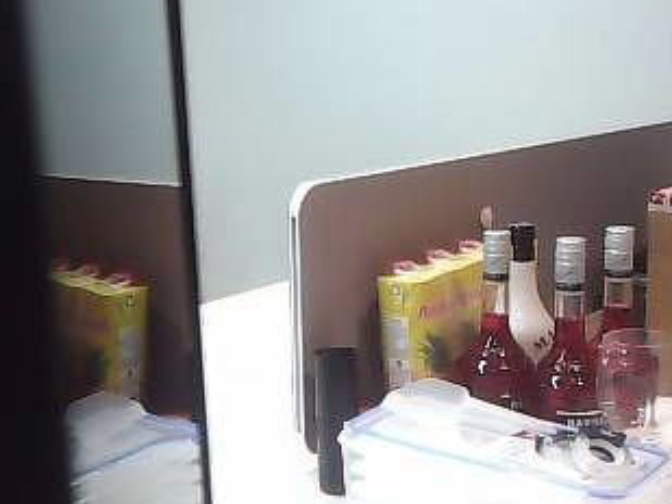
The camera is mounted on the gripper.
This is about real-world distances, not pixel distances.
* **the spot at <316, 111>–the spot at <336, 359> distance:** 1.9 metres
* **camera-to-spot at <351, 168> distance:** 2.9 metres
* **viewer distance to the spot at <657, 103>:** 2.3 metres
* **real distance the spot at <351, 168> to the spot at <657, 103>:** 0.9 metres
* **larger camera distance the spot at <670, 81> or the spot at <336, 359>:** the spot at <670, 81>
